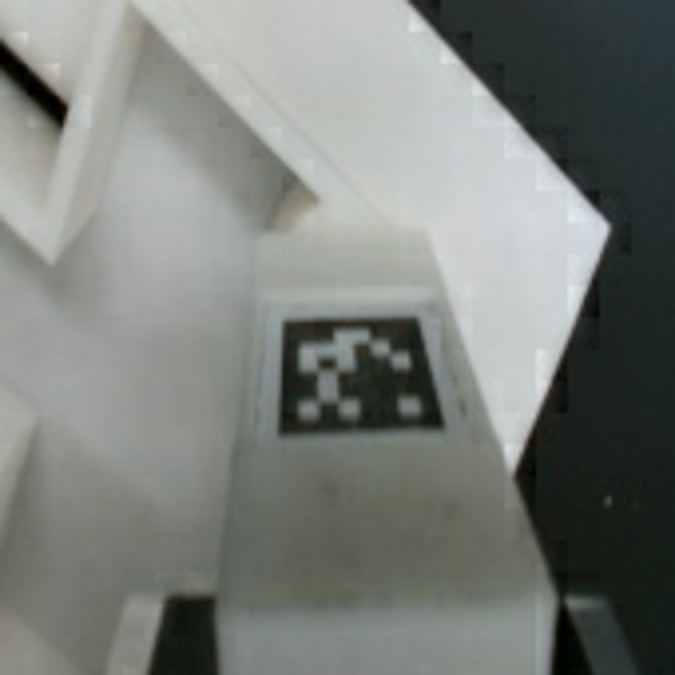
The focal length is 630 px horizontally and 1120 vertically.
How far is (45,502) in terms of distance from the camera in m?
0.15

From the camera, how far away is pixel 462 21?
137mm

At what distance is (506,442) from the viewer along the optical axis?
0.409ft

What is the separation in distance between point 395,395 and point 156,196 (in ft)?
0.26

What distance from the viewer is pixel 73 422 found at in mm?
148

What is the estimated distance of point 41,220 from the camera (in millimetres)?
113

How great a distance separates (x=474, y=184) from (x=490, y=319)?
0.01 metres

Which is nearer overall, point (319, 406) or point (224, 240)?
point (319, 406)

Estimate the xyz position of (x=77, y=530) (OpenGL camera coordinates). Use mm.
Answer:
(-64, -27, -153)

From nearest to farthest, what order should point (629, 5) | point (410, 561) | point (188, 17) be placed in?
point (410, 561) < point (188, 17) < point (629, 5)

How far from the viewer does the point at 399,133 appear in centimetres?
11.2

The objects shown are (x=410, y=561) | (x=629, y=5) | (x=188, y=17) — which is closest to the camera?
(x=410, y=561)

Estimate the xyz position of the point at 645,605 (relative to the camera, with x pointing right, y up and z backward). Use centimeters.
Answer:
(8.0, -3.9, -16.7)

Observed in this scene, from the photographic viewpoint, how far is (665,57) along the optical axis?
0.14 m

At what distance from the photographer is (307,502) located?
0.223 ft

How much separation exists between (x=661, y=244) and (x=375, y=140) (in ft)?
0.26

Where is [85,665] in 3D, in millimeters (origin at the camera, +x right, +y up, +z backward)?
(-64, -47, -160)

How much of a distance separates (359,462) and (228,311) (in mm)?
79

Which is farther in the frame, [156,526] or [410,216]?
[156,526]

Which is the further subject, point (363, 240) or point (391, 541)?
point (363, 240)

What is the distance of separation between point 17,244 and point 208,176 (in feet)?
0.14

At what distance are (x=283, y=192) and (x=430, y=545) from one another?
0.276 feet

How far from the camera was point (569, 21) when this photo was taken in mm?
139
